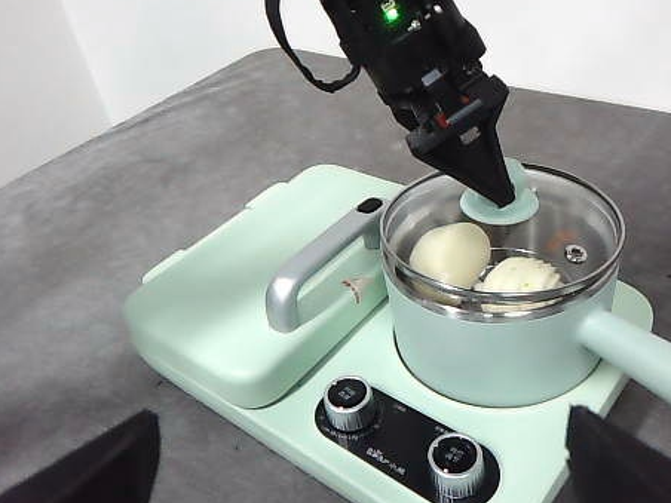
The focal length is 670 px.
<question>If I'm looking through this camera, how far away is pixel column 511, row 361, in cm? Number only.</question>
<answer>40.7</answer>
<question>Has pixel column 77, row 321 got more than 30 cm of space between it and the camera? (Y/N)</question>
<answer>Y</answer>
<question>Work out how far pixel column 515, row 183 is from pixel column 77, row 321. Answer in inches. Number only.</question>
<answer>17.8</answer>
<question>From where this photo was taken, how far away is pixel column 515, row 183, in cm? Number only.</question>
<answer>43.5</answer>
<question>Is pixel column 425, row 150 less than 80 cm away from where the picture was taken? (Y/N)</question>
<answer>Y</answer>
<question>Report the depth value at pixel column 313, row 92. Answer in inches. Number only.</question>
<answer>39.4</answer>
